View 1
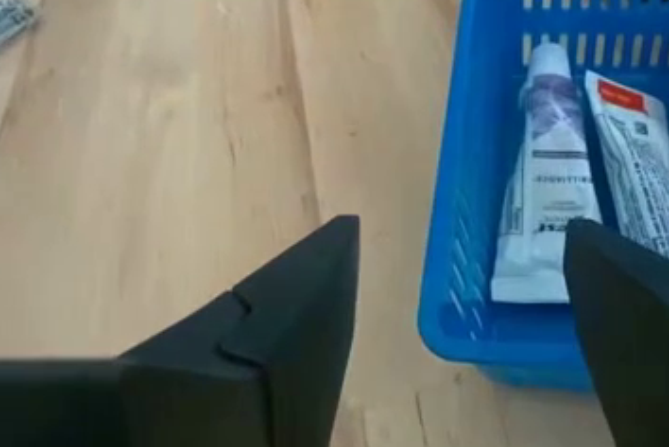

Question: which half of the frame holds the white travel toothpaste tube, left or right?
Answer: right

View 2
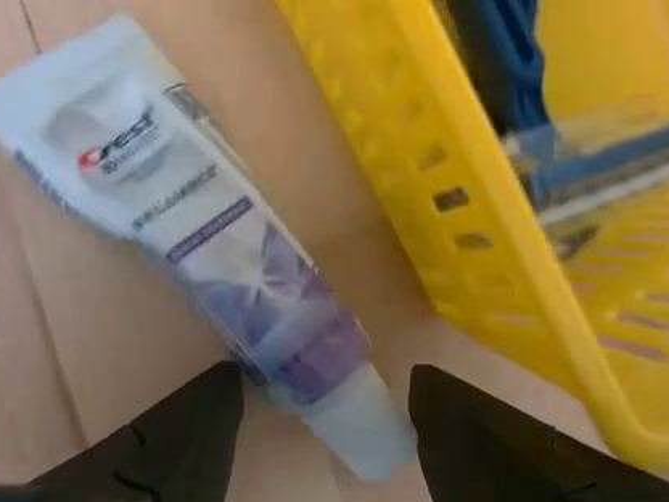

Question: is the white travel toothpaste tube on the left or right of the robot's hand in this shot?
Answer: left

